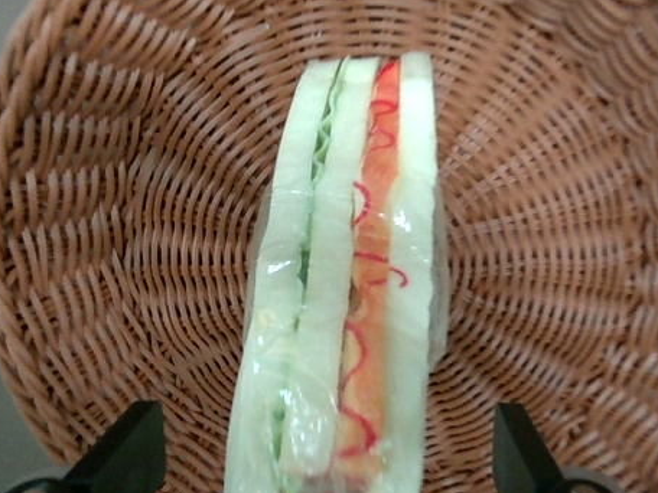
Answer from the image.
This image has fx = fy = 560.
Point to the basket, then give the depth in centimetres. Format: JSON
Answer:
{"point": [602, 167], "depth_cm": 21.4}
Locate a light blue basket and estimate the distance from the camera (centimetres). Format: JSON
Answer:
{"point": null, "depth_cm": null}
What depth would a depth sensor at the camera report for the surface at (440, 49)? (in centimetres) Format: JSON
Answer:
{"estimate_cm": 21.1}
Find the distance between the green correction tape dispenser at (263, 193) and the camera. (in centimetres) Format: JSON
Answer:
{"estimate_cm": null}
